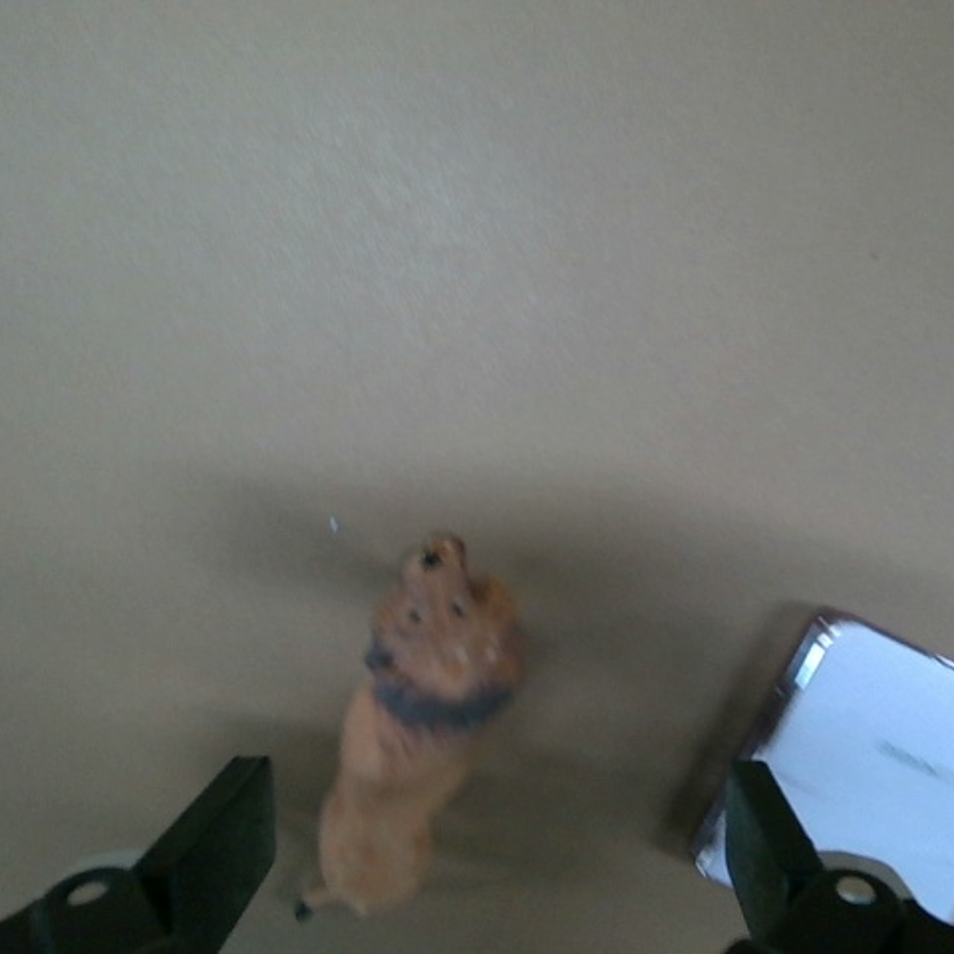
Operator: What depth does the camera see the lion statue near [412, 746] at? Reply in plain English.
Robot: I'd estimate 180 millimetres.
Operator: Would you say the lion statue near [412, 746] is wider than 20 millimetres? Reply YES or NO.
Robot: YES
